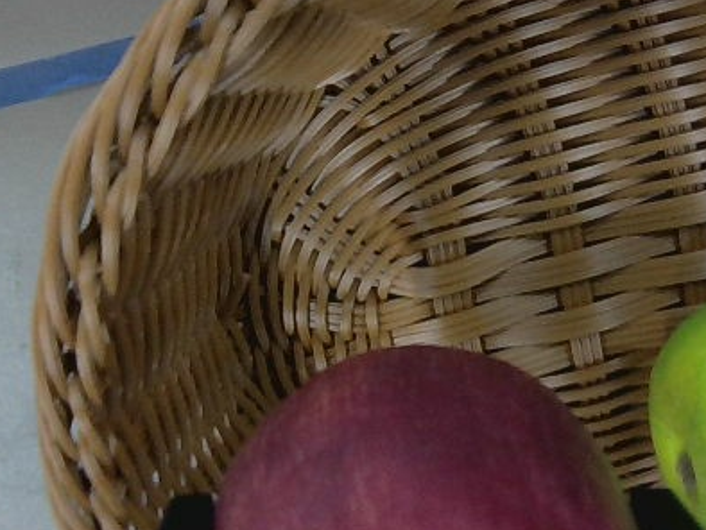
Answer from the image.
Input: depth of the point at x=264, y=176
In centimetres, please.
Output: 21.7 centimetres
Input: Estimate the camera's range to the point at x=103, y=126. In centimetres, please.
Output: 15.6 centimetres
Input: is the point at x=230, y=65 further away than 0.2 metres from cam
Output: no
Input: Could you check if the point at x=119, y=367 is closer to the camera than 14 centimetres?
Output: no
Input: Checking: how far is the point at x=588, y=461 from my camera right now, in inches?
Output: 5.6 inches
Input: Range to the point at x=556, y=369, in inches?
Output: 9.2 inches
